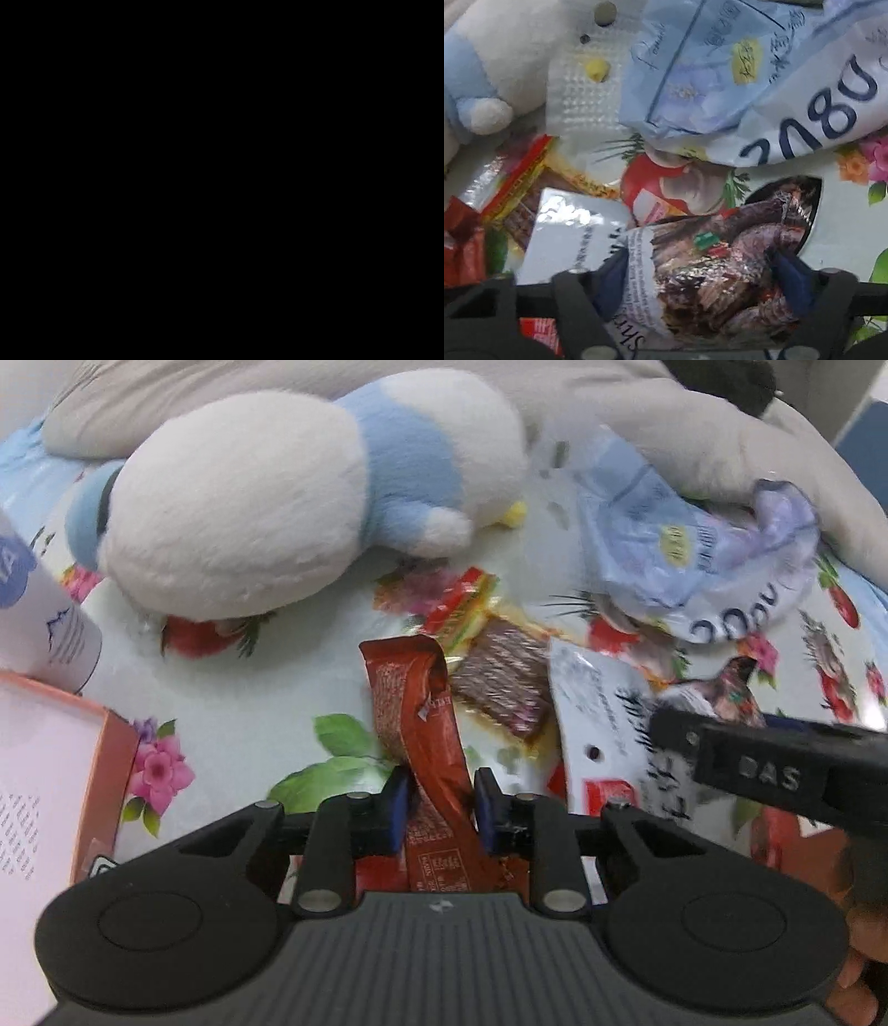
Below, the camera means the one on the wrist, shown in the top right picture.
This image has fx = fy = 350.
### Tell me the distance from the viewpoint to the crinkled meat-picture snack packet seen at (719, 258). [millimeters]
The crinkled meat-picture snack packet seen at (719, 258) sits about 127mm away.

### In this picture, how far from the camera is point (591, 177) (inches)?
That's 8.9in.

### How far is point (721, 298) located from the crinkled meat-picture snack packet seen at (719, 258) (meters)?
Around 0.016m, point to point.

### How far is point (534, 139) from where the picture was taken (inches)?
Somewhere near 10.1in.

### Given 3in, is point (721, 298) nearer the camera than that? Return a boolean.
false

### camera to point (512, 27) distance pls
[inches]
8.0in.

